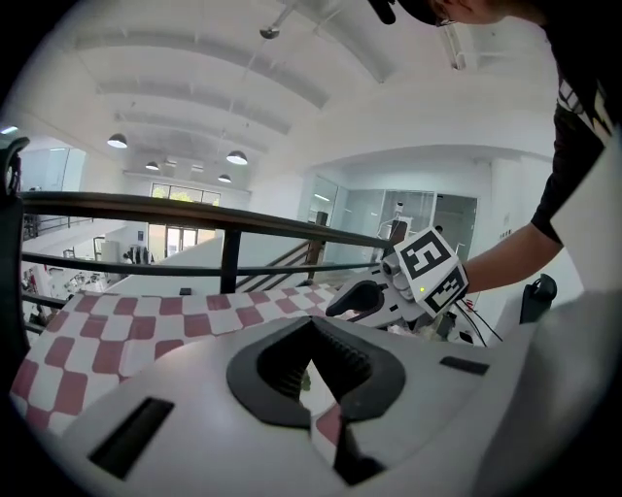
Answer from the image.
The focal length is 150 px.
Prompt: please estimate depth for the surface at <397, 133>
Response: 1434 millimetres, roughly.

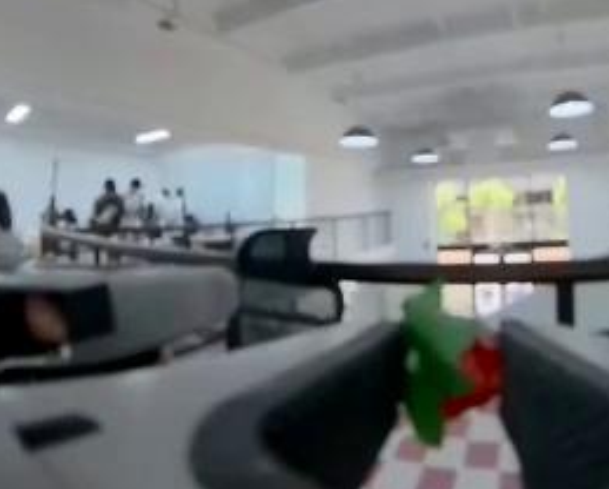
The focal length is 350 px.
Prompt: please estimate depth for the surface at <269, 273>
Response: 1243 millimetres, roughly.

